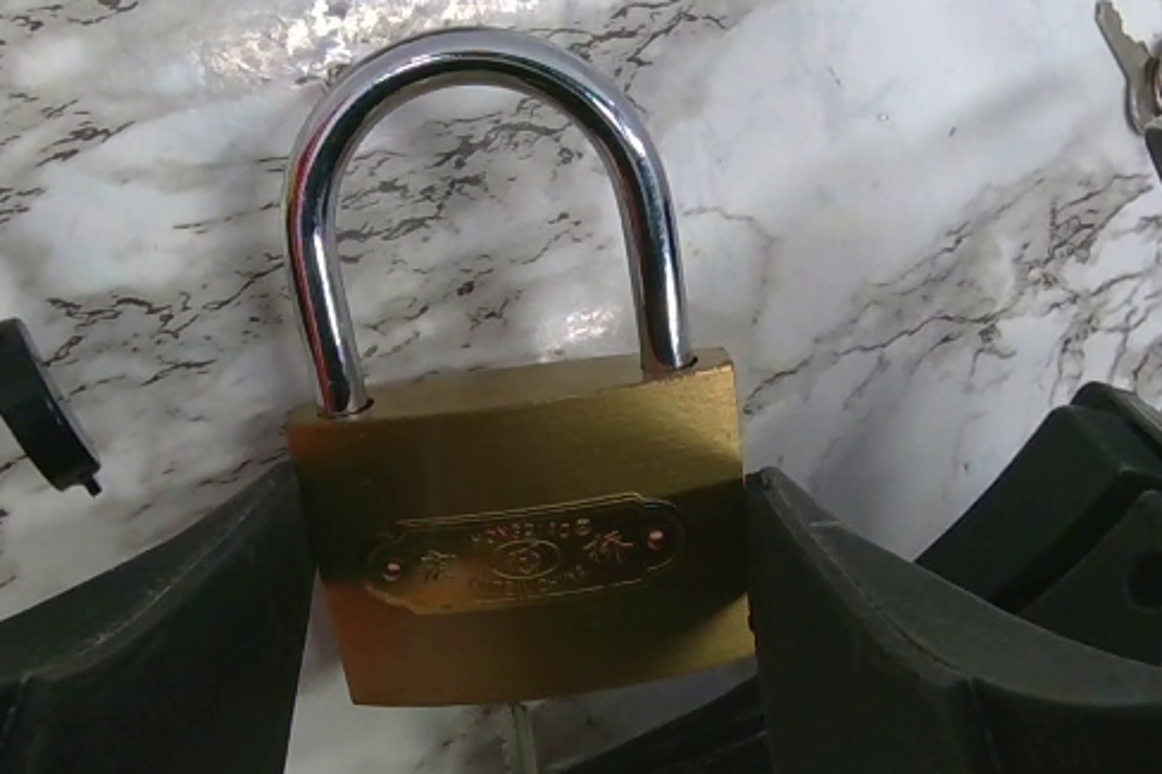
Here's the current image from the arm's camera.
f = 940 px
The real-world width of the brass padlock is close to 0.053 m.
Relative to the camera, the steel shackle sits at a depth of 0.121 m.
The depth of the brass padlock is 0.137 m.
